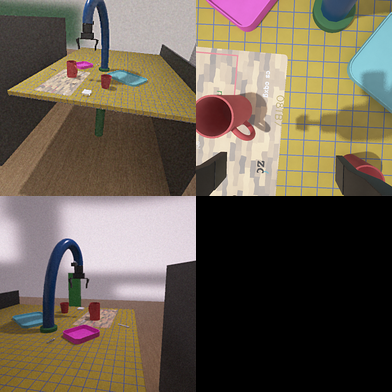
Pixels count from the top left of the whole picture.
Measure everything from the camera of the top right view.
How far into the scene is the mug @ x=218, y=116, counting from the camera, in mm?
311 millimetres.
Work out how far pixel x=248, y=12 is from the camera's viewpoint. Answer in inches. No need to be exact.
13 inches.
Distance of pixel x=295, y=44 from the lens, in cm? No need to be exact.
34 centimetres.
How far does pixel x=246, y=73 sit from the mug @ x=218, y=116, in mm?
108 millimetres.
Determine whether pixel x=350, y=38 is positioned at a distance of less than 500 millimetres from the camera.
Yes.
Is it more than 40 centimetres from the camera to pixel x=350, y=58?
No.
